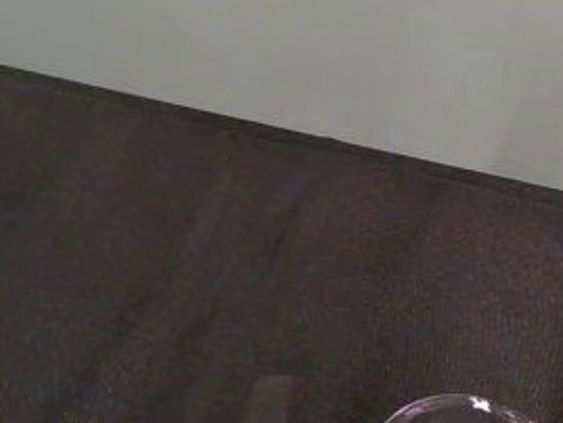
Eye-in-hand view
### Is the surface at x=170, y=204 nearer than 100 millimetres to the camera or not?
No.

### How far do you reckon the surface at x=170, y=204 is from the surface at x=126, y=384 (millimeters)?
From the surface at x=170, y=204 to the surface at x=126, y=384 it is 64 millimetres.

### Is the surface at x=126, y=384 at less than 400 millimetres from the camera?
Yes.

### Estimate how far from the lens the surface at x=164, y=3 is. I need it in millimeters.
The estimated depth of the surface at x=164, y=3 from the camera is 625 millimetres.

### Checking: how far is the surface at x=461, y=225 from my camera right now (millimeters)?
From the viewpoint of this photo, the surface at x=461, y=225 is 268 millimetres away.

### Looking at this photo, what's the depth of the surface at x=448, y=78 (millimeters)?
The surface at x=448, y=78 appears at a camera distance of 591 millimetres.

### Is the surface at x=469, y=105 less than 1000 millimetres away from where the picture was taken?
Yes.

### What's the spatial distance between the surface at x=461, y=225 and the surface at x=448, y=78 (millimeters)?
The segment joining the surface at x=461, y=225 and the surface at x=448, y=78 has a length of 345 millimetres.

